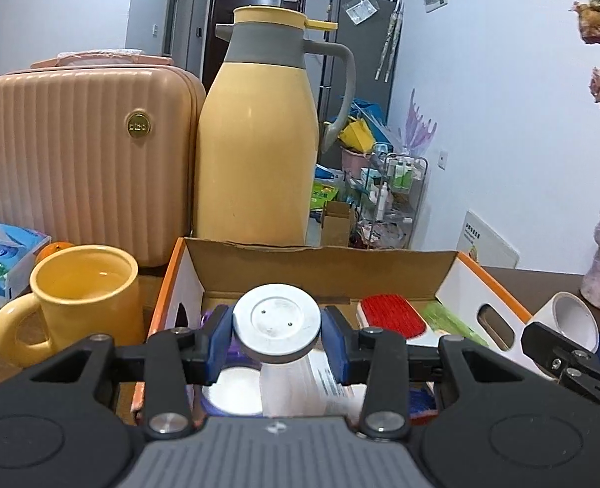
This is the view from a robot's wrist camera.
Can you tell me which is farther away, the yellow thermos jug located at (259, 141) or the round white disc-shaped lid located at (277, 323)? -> The yellow thermos jug.
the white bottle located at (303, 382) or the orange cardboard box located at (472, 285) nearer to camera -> The white bottle.
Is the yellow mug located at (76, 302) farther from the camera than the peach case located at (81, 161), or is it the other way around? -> The peach case.
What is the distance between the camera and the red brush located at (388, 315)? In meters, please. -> Around 0.335 metres.
